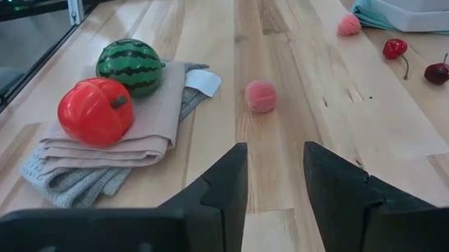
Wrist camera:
Q: Should a rope on the red tomato at (96, 109) be pulled rightwards to centre it in the frame?
(A) no
(B) yes
A: B
Q: To separate the green striped melon at (129, 63) from the gripper, is it good advice to move the green striped melon at (129, 63) toward the camera image's left?
(A) yes
(B) no
A: A
Q: If a scanner read this picture from top to bottom, which of the green striped melon at (129, 63) or the red tomato at (96, 109) would get scanned last?
(A) the red tomato
(B) the green striped melon
A: A
